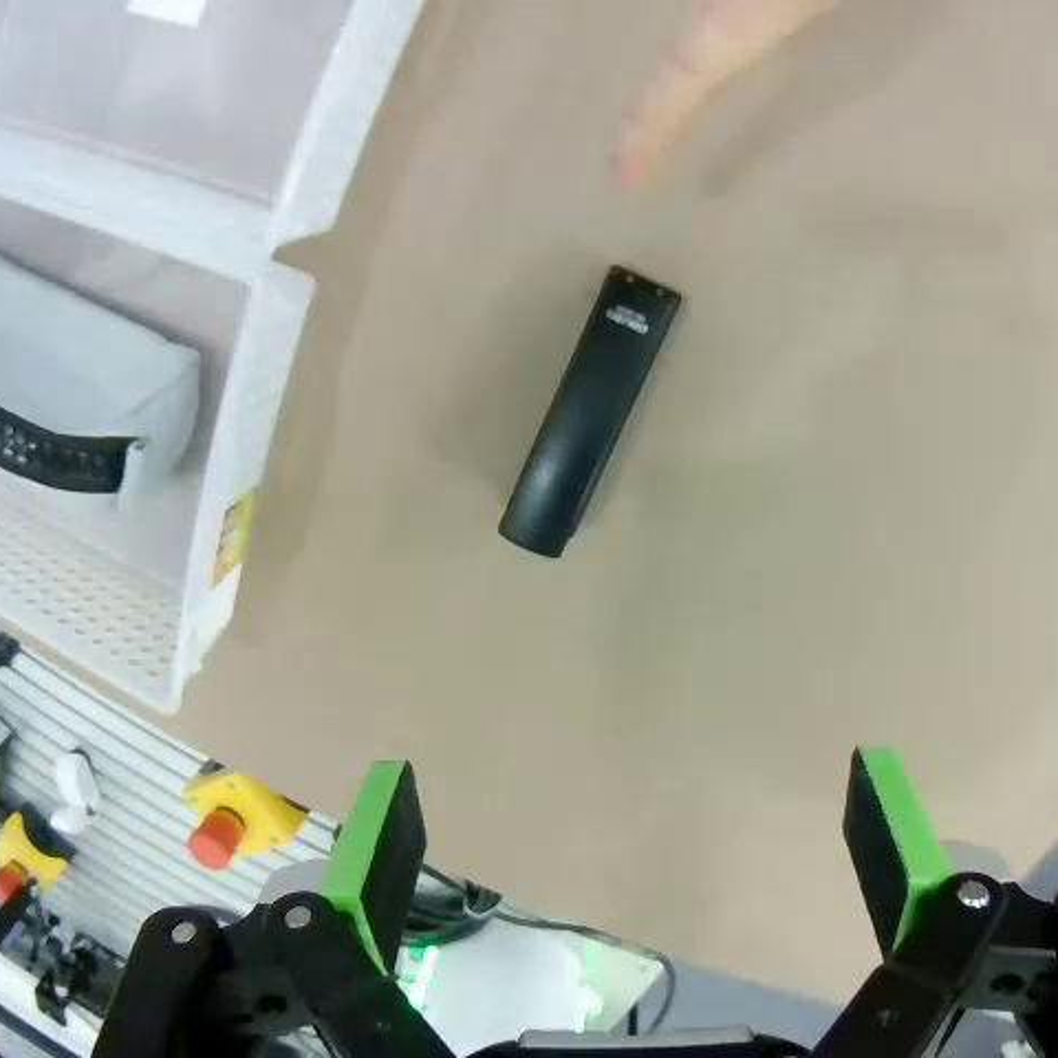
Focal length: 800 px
- width of the stapler located at (589, 413) in millimetres? Number only.
= 29
- What is the true length of the stapler located at (589, 413), not its size in pixels in millimetres? Number only.
= 116
- Tell me the distance between the camera and the stapler located at (589, 413). Answer in millimetres. Number only.
= 296
- what's the real distance the pouch located at (49, 375) to the stapler located at (589, 413)
Answer in millimetres. Number only.
= 270
